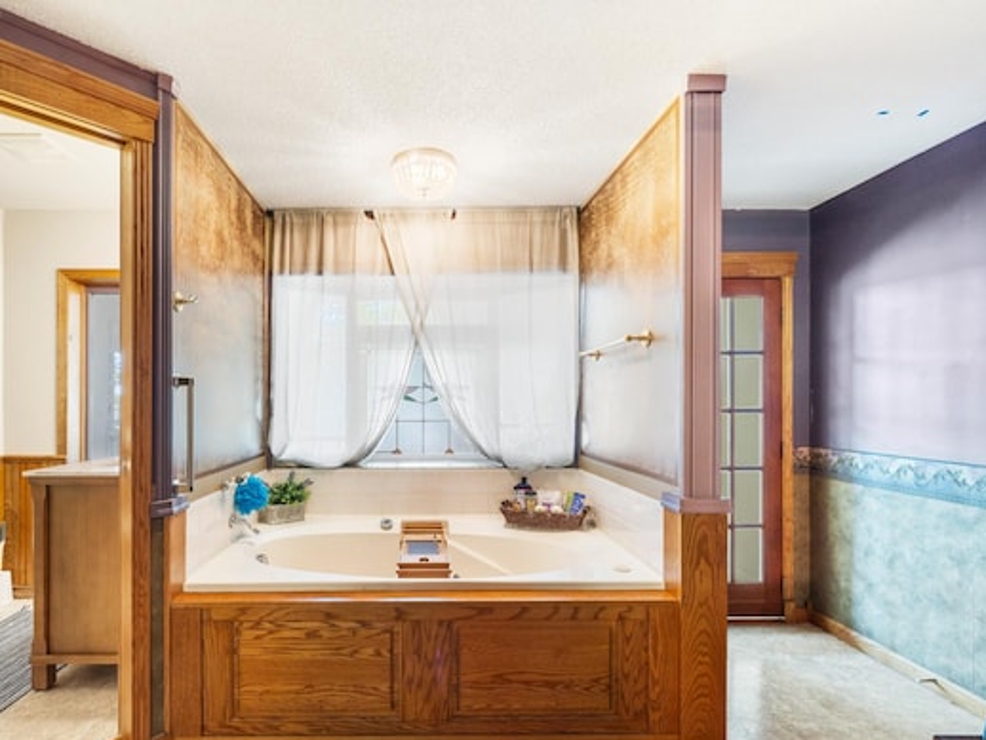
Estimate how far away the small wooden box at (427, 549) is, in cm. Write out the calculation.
Edges: (424, 519), (424, 578)
Actual span ~ 27.3 cm
Span in the image = 578 - 519 = 59 px
Focal length ~ 570 px
Depth = focal length * actual span / span in the image = 570 * 27.3 / 59 = 263.7 cm
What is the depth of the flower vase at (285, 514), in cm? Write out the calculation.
Edges: (258, 515), (306, 511)
Actual span ~ 24.3 cm
Span in the image = sqrt((306 - 258)**2 + (515 - 511)**2) = 48 px
Depth = focal length * actual span / span in the image = 570 * 24.3 / 48 = 288.6 cm
